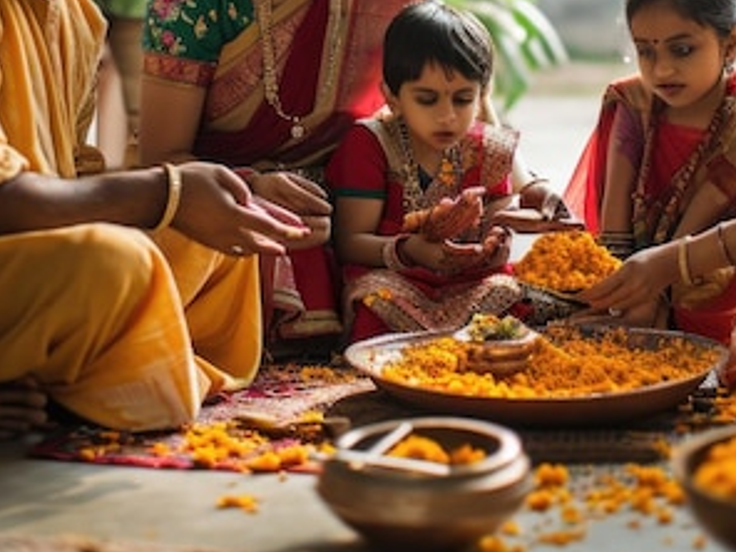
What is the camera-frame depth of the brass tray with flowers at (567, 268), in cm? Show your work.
Edge pixels: (513, 266), (620, 266)
Actual size across the view: about 22.8 cm
Size in the image = 620 - 513 = 107 px
Focal length: about 1580 px
Depth = focal length * actual size / size in the image = 1580 * 22.8 / 107 = 336.7 cm
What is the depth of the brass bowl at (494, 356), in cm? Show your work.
Edge pixels: (461, 355), (539, 345)
Actual size across the view: about 15.5 cm
Size in the image = sqrt((539 - 461)^2 + (355 - 345)^2) = 79 px
Depth = focal length * actual size / size in the image = 1580 * 15.5 / 79 = 310.0 cm
